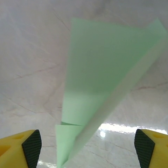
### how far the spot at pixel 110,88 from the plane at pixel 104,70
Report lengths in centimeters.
1.9

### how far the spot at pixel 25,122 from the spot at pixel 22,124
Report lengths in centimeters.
0.6

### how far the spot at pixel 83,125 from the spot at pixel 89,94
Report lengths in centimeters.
3.9

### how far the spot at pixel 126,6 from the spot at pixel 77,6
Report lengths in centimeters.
4.7

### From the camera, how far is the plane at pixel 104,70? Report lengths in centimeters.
13.9

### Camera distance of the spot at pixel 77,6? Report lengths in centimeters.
13.6

